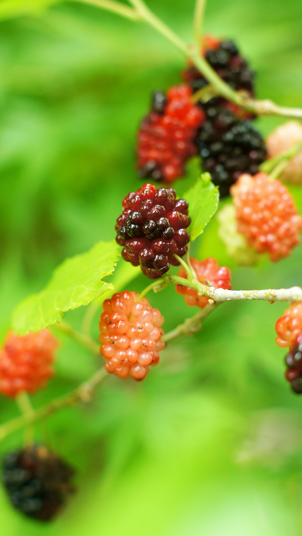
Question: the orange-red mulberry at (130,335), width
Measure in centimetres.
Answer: 1.1 cm

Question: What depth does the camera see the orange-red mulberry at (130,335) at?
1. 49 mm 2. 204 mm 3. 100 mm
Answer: 3.

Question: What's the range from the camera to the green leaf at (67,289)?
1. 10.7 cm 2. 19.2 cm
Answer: 1.

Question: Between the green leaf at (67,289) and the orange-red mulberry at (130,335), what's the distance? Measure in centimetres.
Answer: 1.5 cm

